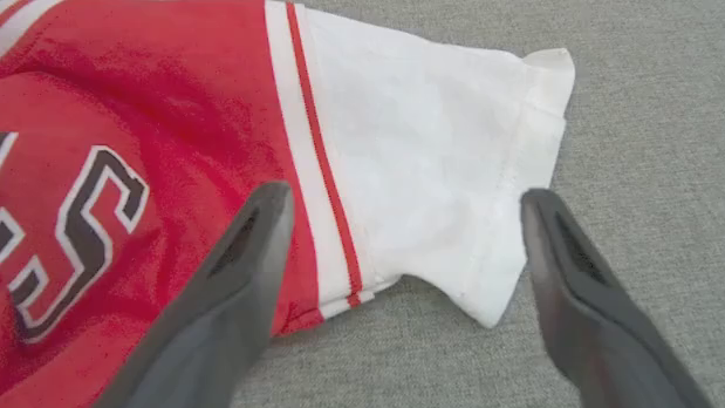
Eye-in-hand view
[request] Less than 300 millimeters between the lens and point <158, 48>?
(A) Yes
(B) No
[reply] A
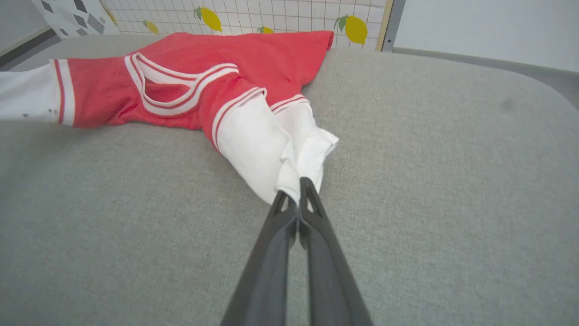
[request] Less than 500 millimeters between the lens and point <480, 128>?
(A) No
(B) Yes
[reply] B
